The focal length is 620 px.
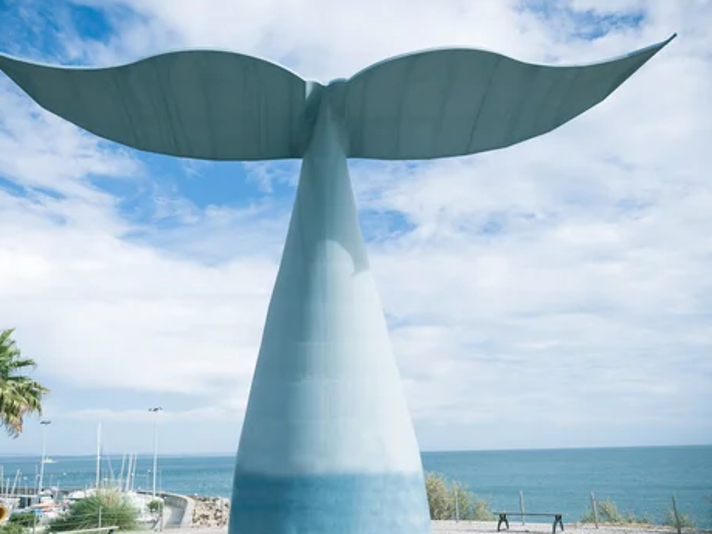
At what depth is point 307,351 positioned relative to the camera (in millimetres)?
11059

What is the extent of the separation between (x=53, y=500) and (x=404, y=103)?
54.4m

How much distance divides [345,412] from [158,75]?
685 centimetres

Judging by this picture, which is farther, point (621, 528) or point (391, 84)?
point (621, 528)

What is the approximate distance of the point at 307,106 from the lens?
1218cm

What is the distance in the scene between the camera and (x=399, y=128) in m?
12.8

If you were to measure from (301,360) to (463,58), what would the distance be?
607cm

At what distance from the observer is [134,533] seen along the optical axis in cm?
1979

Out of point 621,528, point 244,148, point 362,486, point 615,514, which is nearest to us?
point 362,486

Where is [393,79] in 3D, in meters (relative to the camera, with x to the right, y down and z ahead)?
(0.68, -3.48, 11.63)

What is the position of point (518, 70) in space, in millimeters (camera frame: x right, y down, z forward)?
(2923, -3542, 11408)

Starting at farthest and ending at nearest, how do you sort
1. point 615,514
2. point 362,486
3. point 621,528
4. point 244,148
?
point 615,514, point 621,528, point 244,148, point 362,486

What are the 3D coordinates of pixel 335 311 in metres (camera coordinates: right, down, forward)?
(-0.38, 0.81, 11.33)

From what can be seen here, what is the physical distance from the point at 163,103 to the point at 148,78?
656 mm

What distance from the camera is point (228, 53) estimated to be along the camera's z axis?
10.8 m

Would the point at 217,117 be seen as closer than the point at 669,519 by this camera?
Yes

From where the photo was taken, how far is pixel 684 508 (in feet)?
191

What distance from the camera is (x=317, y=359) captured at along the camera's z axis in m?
11.0

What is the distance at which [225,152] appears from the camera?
1311 cm

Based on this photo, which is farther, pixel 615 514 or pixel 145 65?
pixel 615 514

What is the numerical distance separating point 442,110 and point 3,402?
12.5 m

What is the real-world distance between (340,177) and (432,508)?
16.4 meters

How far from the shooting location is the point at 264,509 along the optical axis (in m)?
10.4
